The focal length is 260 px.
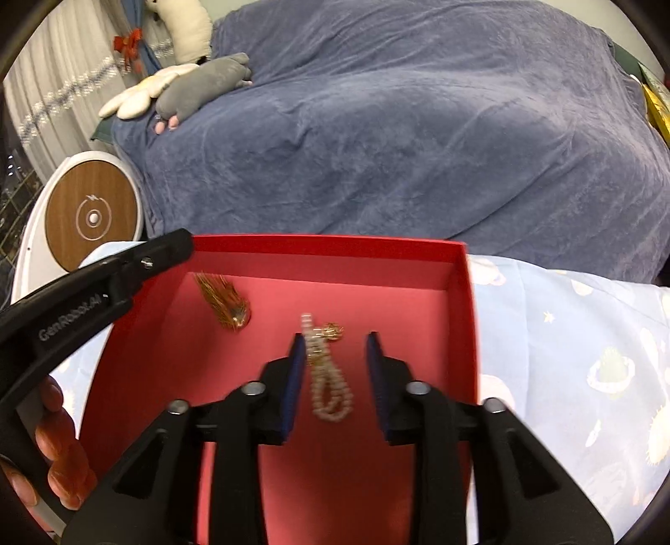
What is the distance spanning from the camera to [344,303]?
181mm

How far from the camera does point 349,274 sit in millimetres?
181

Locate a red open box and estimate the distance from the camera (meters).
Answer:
[461, 302], 0.134 meters

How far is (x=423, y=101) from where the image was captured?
457mm

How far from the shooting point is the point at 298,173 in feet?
2.116

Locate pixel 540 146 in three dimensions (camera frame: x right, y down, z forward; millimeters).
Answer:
(466, -284, 391)

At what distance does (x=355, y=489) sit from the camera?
0.106 meters

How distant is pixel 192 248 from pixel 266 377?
0.292 feet

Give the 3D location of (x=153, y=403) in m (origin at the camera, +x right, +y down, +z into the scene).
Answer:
(-0.141, 0.102, 0.143)

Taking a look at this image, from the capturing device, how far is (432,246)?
0.484 ft

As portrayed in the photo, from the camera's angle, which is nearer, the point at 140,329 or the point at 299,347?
the point at 299,347

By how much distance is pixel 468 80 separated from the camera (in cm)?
48.9

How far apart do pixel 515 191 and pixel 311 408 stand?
608 mm

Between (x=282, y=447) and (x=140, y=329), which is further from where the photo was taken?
(x=140, y=329)

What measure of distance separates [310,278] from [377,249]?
0.197 feet

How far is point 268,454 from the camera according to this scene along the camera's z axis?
0.410 feet

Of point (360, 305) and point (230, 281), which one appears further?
point (230, 281)

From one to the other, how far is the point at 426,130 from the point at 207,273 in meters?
0.515

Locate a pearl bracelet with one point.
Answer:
(329,382)
